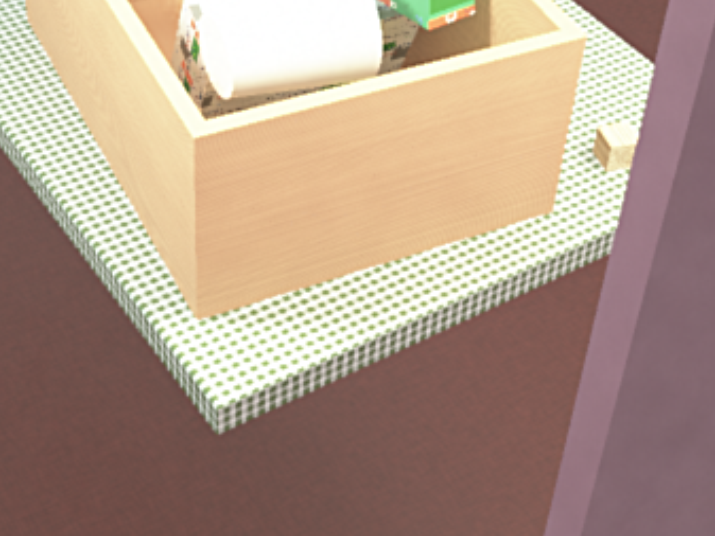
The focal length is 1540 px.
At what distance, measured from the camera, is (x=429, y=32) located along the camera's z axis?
1286mm

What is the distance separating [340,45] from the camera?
1.116 metres

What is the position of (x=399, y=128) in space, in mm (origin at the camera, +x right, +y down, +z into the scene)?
(29, -97, 1063)

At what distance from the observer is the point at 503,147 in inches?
44.39

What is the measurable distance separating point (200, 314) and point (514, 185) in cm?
25.8

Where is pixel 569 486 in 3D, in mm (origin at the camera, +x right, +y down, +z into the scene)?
(91, 94, 663)

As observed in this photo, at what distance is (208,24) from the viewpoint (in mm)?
1115

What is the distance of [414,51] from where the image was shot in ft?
4.339

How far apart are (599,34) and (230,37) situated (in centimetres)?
42.8

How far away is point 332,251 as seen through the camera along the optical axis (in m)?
1.117

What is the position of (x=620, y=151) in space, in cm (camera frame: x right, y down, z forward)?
(21.2, -9.4, 123.3)

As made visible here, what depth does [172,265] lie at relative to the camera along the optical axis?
112.0 cm

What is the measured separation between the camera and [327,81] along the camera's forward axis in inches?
44.86

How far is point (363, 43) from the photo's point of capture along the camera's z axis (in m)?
1.121

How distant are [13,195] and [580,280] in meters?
0.940
